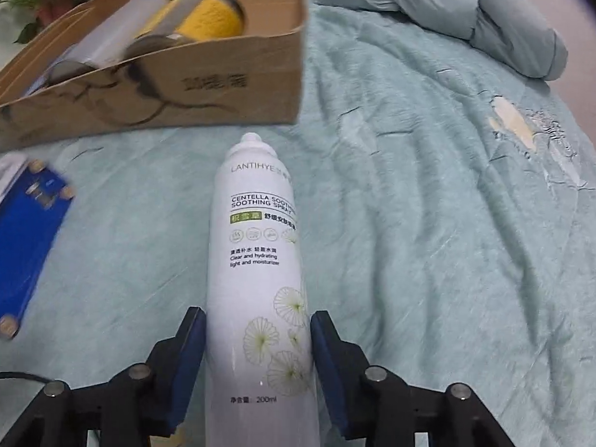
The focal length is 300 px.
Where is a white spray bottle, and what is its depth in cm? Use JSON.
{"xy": [261, 385], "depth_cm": 9.2}
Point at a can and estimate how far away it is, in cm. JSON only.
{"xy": [200, 14], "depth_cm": 17.7}
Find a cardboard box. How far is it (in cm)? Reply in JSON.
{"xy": [245, 79], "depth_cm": 18.6}
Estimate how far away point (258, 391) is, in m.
0.091
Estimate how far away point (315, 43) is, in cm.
28.2
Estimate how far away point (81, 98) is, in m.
0.204
